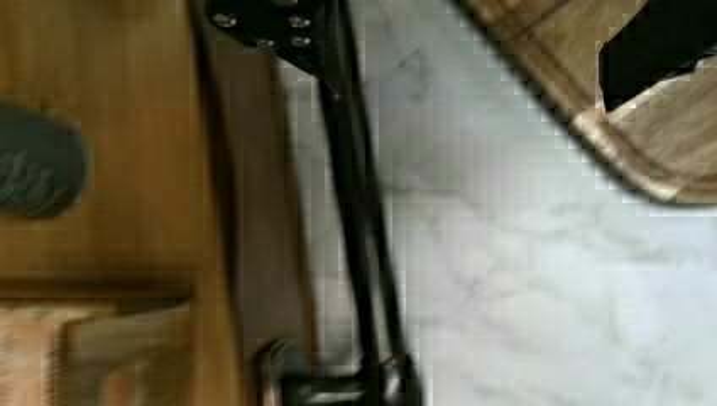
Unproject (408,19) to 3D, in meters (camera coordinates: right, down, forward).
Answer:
(0.026, -0.110, 0.323)

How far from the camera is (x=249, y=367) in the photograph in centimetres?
20.2

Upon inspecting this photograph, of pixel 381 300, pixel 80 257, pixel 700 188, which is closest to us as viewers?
pixel 80 257

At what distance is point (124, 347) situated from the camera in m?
0.148

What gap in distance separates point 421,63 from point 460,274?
130 millimetres

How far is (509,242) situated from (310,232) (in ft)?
0.390

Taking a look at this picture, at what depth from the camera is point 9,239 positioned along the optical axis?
0.205 metres

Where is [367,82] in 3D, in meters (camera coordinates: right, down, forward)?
(0.001, -0.072, 0.323)

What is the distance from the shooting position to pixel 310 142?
0.325m

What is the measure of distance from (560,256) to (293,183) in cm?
16.2

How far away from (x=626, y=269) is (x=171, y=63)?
25.5 centimetres

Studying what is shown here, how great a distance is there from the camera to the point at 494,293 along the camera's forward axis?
0.987ft

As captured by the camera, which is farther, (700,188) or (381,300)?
(700,188)

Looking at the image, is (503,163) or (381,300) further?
(503,163)

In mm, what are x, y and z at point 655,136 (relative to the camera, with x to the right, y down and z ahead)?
(155, -33, 282)

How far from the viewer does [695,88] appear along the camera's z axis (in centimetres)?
28.1

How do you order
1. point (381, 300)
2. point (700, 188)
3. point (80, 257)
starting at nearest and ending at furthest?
point (80, 257) < point (381, 300) < point (700, 188)

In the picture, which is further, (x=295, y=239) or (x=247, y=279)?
(x=295, y=239)

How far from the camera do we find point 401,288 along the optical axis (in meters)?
0.309

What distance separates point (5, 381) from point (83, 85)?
0.368 feet

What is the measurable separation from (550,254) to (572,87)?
3.72 inches

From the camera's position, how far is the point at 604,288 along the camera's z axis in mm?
293

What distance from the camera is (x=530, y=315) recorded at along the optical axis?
0.975 feet
